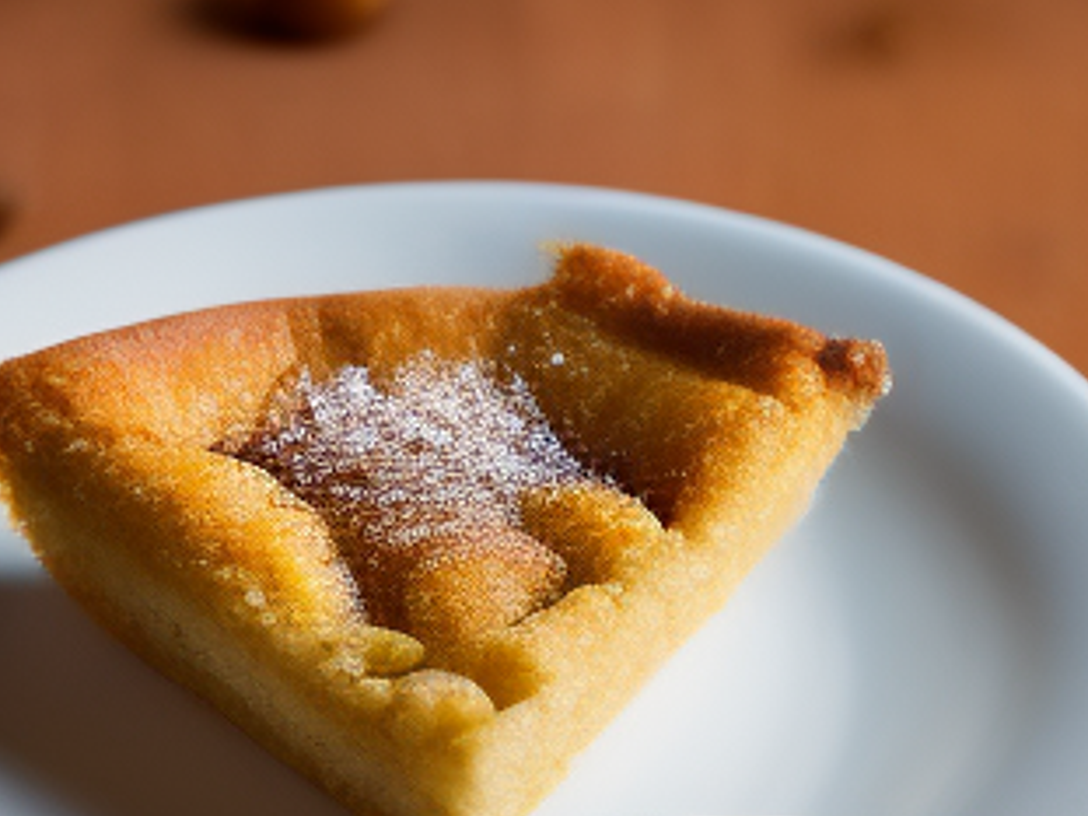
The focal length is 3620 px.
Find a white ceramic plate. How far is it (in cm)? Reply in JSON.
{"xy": [788, 702], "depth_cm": 41.3}
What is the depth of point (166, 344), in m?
0.436
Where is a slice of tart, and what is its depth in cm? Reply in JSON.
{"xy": [421, 513], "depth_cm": 41.1}
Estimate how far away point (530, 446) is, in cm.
42.6
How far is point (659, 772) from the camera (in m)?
0.404
